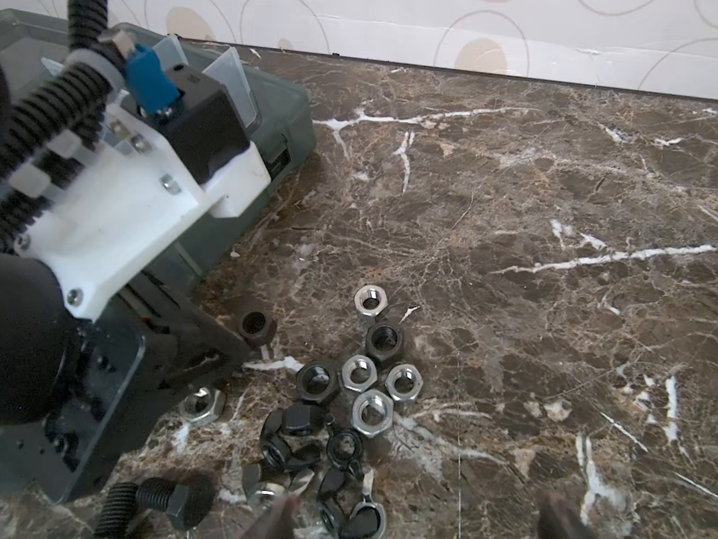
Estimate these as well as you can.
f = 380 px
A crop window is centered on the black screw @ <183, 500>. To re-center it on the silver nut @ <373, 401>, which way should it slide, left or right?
Right
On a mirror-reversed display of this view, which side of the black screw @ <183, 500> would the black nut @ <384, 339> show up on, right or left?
Left
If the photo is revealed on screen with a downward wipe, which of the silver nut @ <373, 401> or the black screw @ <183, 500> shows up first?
The silver nut
